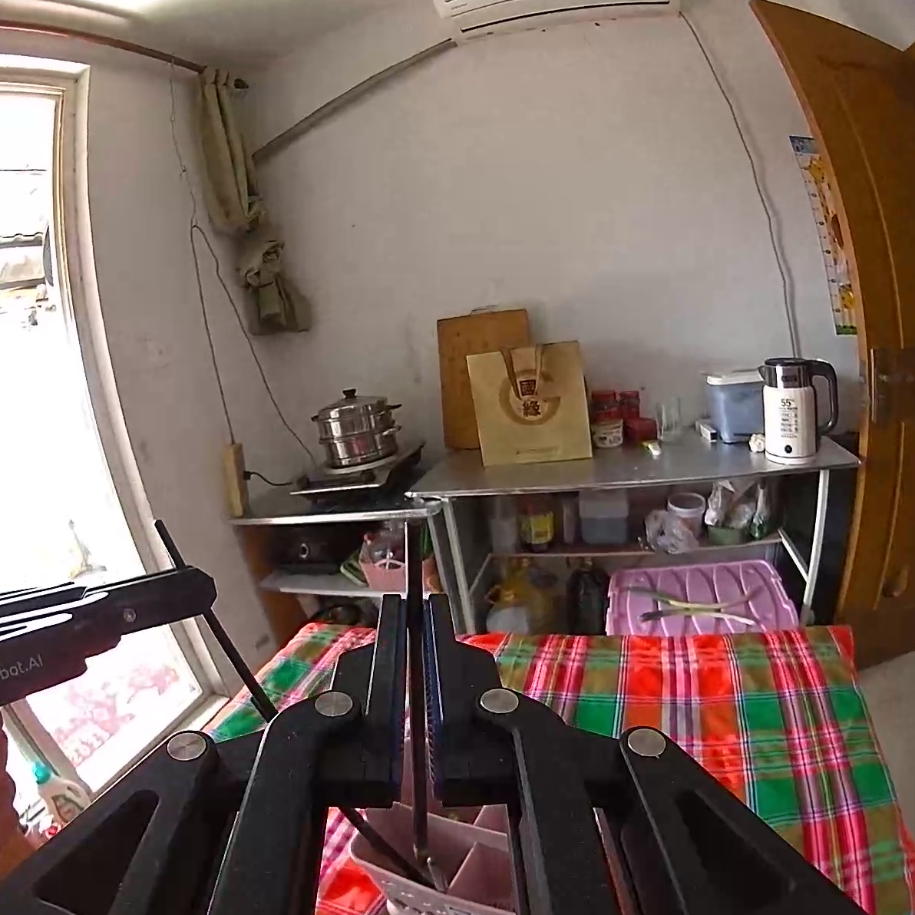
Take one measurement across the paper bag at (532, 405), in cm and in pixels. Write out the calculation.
Real size: about 31.0 cm
Edges: (476, 413), (587, 398)
Size in the image = sqrt((587 - 476)^2 + (413 - 398)^2) = 112 px
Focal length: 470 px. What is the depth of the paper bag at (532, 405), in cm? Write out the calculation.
Depth = focal length * real size / size in the image = 470 * 31.0 / 112 = 130.1 cm
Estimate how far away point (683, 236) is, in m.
1.121
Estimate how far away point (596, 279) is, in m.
1.287
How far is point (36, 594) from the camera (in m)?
0.152
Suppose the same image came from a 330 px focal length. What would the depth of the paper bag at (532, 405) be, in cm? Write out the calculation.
Depth = focal length * real size / size in the image = 330 * 31.0 / 112 = 91.3 cm
